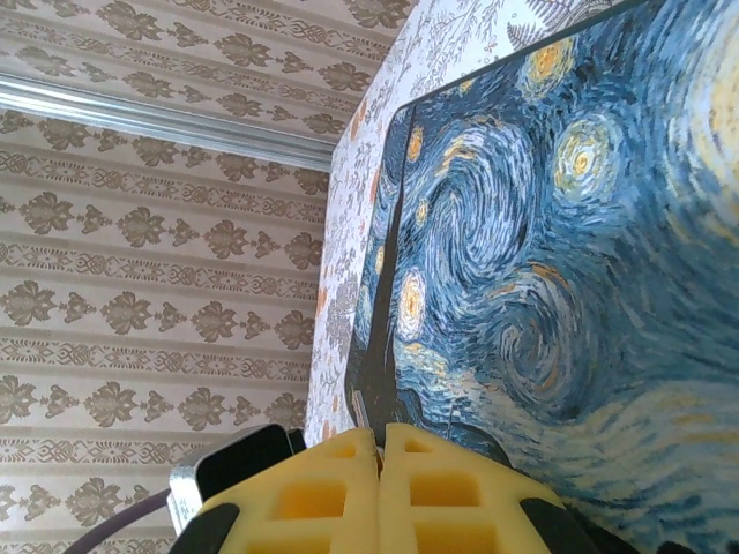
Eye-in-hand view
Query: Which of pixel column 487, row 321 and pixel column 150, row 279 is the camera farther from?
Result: pixel column 150, row 279
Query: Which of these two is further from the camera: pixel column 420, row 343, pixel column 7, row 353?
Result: pixel column 7, row 353
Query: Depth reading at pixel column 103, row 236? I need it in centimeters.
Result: 72.1
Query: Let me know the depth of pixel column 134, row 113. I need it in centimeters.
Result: 73.5
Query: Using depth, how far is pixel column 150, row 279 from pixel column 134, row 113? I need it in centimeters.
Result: 27.5
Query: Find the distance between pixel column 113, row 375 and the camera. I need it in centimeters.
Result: 69.8
